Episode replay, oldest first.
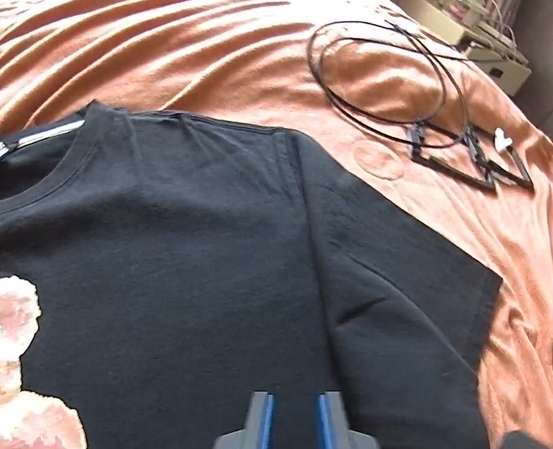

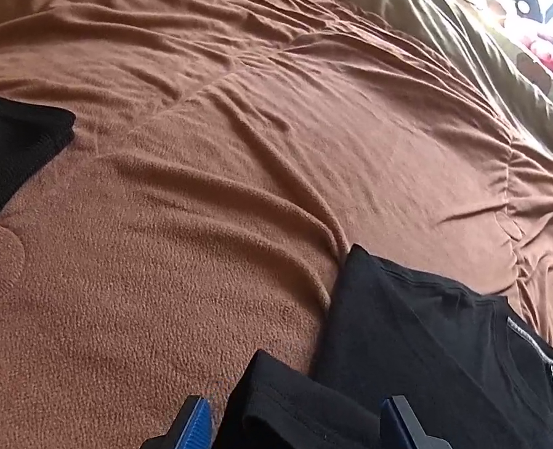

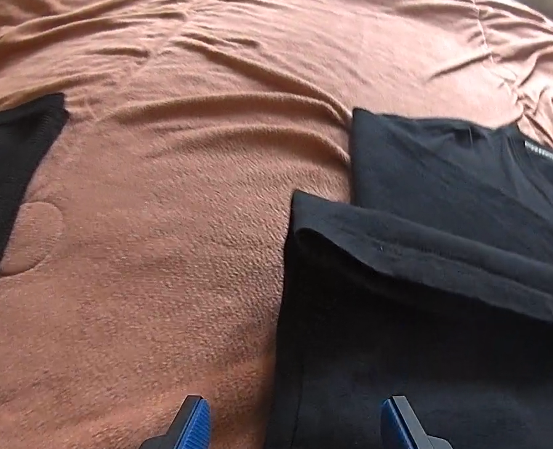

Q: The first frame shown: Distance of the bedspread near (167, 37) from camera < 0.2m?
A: no
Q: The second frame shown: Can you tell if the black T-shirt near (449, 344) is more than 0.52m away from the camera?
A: no
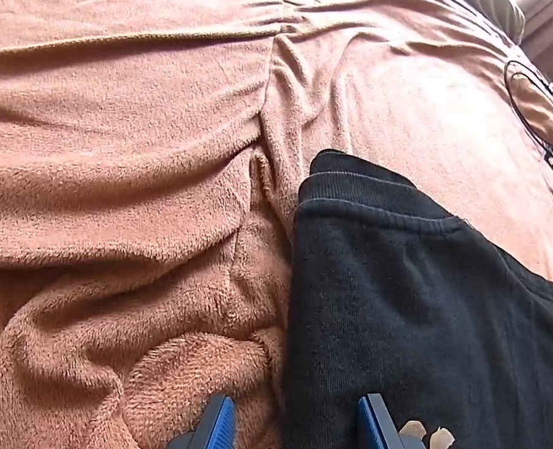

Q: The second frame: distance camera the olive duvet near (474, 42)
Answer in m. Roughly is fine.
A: about 0.85m
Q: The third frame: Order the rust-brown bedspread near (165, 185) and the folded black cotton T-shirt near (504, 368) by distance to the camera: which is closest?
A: the folded black cotton T-shirt
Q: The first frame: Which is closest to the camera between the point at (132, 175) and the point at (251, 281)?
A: the point at (251, 281)
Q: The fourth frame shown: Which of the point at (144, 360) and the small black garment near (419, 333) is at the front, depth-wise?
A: the point at (144, 360)
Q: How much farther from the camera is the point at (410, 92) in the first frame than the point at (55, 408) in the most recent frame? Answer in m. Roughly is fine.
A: 0.33m
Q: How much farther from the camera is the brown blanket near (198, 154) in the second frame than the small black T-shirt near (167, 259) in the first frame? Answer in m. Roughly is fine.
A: 0.05m
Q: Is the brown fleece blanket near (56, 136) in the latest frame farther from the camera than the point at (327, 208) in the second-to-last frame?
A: no
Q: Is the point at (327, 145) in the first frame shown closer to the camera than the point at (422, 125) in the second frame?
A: yes
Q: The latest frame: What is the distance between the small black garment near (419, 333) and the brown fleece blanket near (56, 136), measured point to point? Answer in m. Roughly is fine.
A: about 0.16m
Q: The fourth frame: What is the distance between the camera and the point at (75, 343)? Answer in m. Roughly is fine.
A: about 0.10m
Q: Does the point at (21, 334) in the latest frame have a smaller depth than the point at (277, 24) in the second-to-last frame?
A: yes
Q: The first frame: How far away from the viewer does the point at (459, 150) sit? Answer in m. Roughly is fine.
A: about 0.41m
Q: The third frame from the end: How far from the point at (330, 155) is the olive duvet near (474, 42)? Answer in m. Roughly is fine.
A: about 0.83m
